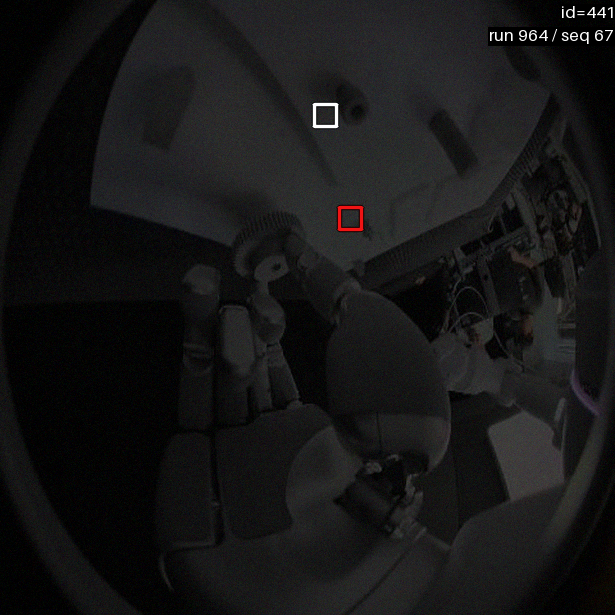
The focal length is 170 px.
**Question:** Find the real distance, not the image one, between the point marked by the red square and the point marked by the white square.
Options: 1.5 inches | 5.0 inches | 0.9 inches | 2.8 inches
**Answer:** 5.0 inches

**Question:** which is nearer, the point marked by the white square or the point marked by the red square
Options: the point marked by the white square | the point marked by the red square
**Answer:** the point marked by the white square

